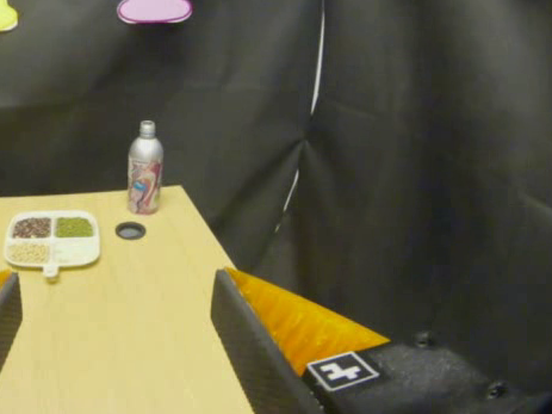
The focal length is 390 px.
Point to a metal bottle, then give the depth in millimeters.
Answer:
(144, 170), 634 millimeters

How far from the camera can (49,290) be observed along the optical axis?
1.534ft

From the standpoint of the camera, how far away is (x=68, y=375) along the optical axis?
0.365 meters

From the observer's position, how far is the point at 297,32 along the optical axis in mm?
816

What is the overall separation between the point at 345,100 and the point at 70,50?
61.3 cm

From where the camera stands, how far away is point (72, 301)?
46.6 cm

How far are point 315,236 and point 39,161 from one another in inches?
28.10

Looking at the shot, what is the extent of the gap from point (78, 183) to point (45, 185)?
0.071 metres

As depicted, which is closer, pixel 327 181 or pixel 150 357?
pixel 150 357

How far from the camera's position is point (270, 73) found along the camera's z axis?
32.85 inches

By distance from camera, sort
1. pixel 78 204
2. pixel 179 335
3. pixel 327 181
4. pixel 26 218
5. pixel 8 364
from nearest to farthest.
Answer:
pixel 8 364, pixel 179 335, pixel 26 218, pixel 78 204, pixel 327 181

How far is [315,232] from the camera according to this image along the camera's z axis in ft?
3.358

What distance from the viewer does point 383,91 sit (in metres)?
0.760

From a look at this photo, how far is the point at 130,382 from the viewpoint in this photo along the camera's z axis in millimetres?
386

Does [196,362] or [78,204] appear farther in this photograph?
[78,204]

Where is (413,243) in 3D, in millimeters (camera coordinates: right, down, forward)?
(305, 101, 781)

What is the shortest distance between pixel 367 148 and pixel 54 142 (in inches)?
26.63

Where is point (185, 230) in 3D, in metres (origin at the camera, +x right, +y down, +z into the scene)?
(-0.160, 0.049, 0.672)

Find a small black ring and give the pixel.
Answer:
[131,230]
